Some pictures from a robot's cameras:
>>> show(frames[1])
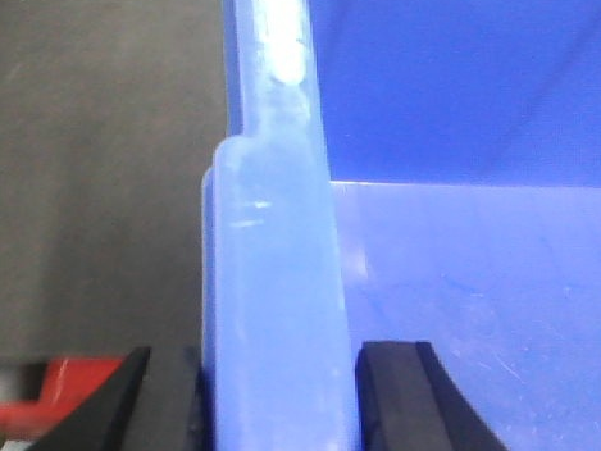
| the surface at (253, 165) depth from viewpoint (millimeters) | 108 |
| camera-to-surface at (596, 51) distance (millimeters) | 264 |
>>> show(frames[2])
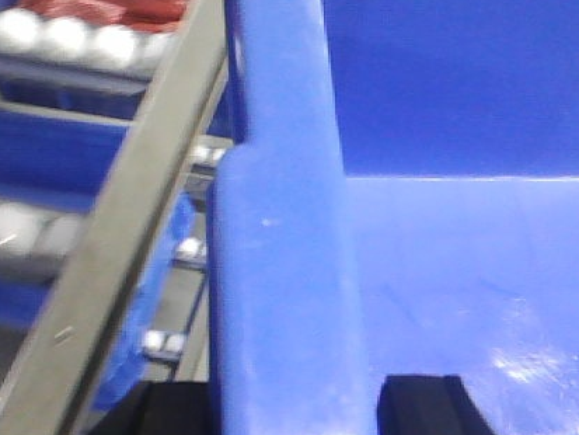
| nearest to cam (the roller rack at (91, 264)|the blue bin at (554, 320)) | blue bin |
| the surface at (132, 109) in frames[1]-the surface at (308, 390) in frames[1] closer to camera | surface at (308, 390) in frames[1] |
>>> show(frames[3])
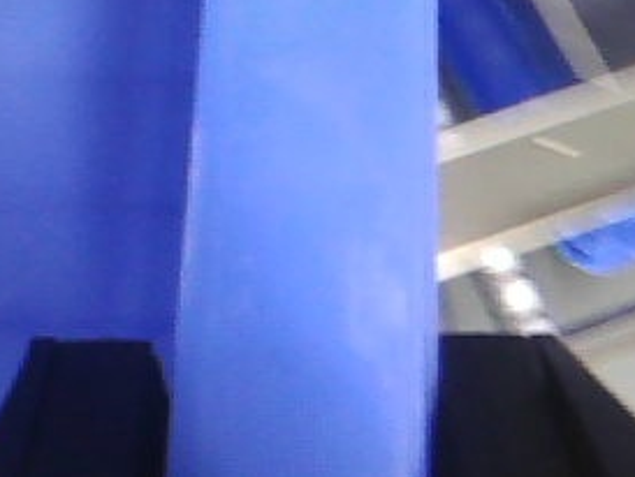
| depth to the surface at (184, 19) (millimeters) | 286 |
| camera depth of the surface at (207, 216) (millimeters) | 103 |
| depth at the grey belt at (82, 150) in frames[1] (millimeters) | 544 |
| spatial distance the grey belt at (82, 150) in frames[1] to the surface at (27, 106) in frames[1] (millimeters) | 78 |
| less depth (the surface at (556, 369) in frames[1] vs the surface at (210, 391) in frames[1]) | surface at (210, 391) in frames[1] |
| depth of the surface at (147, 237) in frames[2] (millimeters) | 420 |
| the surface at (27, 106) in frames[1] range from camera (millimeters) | 568 |
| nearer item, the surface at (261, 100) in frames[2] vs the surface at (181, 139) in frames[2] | surface at (261, 100) in frames[2] |
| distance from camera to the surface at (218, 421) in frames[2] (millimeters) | 91 |
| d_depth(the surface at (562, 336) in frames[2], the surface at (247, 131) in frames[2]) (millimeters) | 185 |
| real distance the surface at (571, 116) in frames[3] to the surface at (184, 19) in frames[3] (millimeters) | 111 |
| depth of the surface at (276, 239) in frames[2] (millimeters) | 100 |
